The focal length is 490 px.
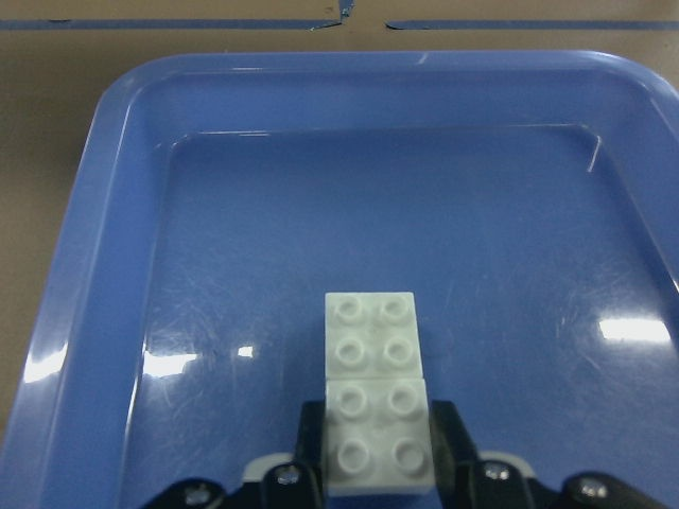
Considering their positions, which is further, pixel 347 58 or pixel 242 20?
pixel 242 20

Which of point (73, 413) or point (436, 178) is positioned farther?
point (436, 178)

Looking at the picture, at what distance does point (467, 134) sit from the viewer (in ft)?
0.83

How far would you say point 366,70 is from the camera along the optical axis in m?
0.23

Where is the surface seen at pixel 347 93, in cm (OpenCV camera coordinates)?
(0.3, -7.8, 23.7)

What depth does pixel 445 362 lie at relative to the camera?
183mm

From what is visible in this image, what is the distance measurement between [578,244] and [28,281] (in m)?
0.23

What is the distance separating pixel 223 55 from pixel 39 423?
0.559ft

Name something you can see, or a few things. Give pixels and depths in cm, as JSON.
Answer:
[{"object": "blue tray", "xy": [97, 265], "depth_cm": 17.1}]

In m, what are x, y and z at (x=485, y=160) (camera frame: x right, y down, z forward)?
(0.071, -0.047, 0.243)

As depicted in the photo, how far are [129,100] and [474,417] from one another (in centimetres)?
19.2

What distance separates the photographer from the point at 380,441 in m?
0.15

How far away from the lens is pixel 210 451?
0.16 metres

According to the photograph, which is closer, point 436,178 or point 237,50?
point 436,178

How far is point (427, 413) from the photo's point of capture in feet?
0.49

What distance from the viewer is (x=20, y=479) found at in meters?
0.13

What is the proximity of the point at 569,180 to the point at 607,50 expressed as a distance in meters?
0.13

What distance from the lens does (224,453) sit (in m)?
0.16
